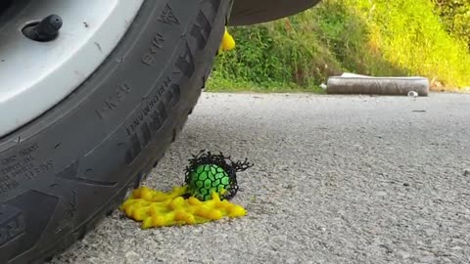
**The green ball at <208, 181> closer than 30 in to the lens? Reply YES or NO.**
NO

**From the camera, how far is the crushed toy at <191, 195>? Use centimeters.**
112.0 cm

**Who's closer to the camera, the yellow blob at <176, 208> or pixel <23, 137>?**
Pixel <23, 137>

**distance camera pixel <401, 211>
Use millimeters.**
1082 mm

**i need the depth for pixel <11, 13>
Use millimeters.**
873 mm

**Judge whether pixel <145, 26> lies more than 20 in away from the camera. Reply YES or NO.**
YES

